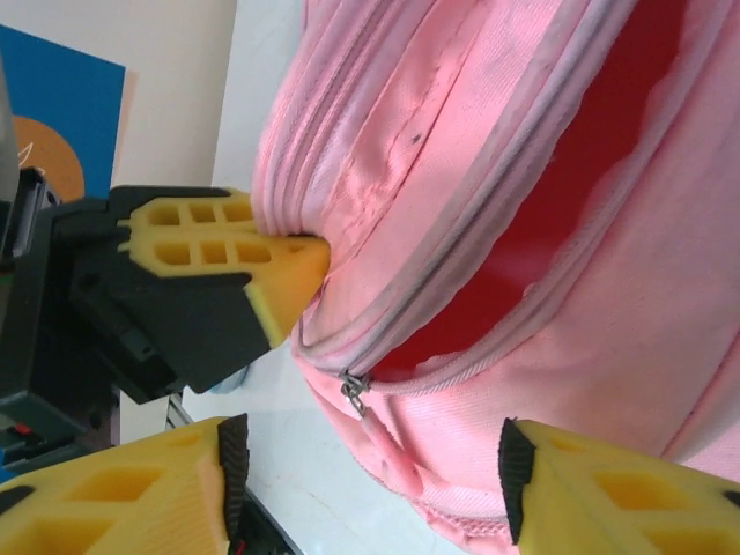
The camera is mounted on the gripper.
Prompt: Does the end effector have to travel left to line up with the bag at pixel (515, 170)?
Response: no

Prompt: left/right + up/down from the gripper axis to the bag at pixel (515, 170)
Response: right 2.9 centimeters / up 5.0 centimeters

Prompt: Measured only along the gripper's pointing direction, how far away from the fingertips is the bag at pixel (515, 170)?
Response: 2.4 centimeters

